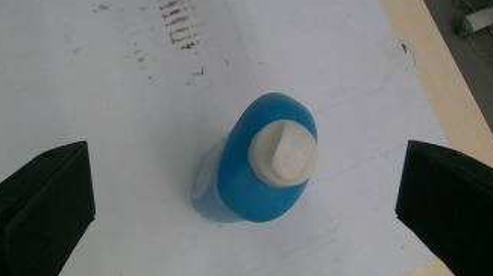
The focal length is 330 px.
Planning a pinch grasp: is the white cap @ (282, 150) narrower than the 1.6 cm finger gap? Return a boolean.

false

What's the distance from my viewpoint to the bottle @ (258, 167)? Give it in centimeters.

16.1 cm

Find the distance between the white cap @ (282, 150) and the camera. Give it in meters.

0.153 m

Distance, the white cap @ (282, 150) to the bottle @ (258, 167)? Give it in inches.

0.6 in

